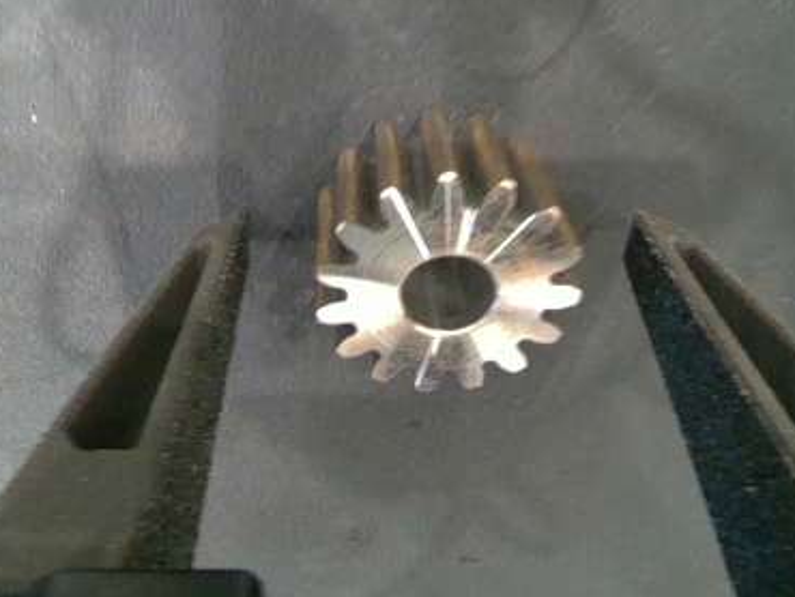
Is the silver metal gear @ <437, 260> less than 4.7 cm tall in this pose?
yes
